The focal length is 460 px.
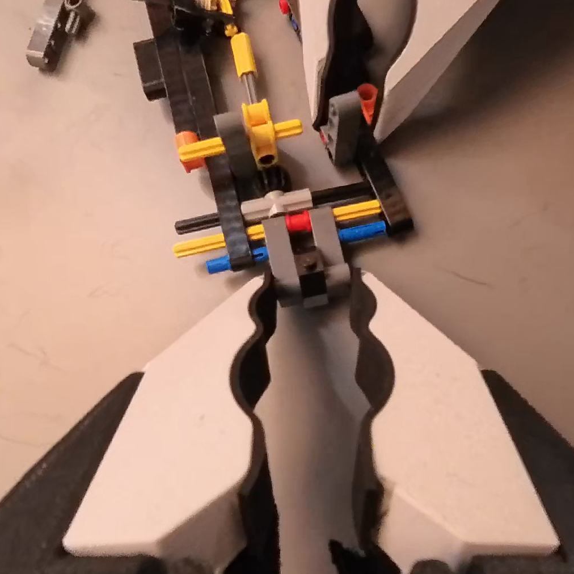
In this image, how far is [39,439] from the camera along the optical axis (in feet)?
0.535

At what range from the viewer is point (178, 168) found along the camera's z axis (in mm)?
181

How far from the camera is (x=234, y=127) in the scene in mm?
142

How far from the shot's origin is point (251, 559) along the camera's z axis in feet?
0.464

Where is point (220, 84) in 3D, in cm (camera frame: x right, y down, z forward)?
(-2.4, -7.6, 18.7)

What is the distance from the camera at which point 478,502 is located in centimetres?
6.3

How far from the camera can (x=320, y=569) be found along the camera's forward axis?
0.454 ft

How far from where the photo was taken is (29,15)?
0.208 meters

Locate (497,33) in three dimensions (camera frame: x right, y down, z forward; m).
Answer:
(0.079, -0.092, 0.174)

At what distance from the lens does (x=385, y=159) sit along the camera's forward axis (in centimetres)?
16.9

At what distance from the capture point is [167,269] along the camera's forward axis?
0.172m

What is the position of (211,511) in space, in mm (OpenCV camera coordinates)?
(-11, 33, 65)
